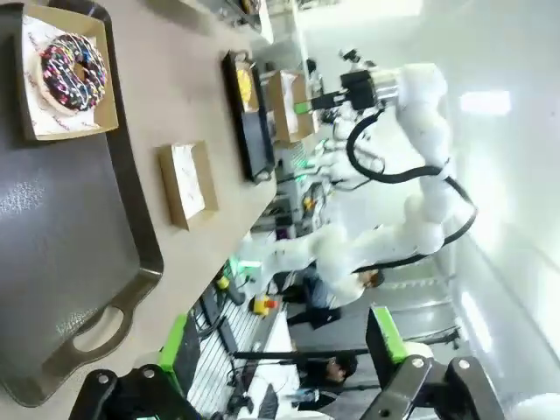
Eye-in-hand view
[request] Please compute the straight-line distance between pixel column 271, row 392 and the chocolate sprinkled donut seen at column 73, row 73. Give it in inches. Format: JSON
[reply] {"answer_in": 47.7}
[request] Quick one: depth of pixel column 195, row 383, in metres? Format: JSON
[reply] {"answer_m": 0.723}
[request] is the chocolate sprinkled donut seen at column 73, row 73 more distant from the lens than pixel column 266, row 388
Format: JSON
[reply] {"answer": false}
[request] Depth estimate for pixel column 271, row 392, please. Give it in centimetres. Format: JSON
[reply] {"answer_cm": 110.8}
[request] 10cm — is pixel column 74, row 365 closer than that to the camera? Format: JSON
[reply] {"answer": false}
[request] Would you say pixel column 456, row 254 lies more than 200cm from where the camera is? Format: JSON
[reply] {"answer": true}
